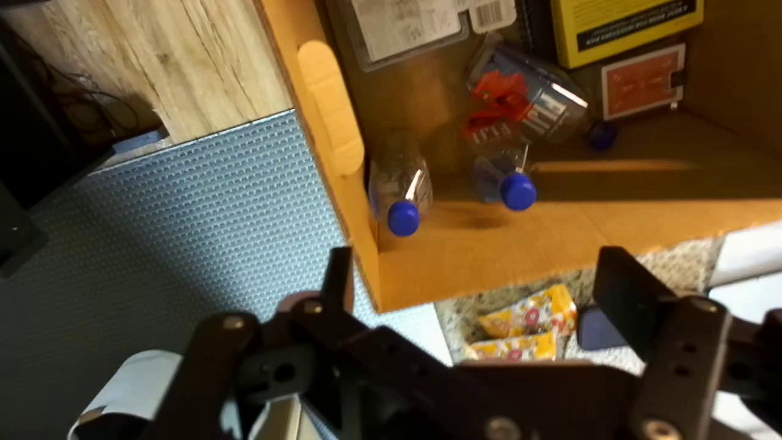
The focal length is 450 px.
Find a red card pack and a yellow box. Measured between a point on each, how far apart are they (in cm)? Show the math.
Red card pack: at (644, 80), depth ≈ 51.7 cm
Yellow box: at (629, 30), depth ≈ 46.7 cm
Gap in the image plane ≈ 5.7 cm
Depth gap = 51.7 - 46.7 = 5.0 cm
Distance = √(gap in the image plane² + depth gap²) = √(5.7² + 5.0²) = 7.6 cm
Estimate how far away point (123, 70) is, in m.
1.321
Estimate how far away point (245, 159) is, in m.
1.455
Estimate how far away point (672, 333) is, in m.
0.097
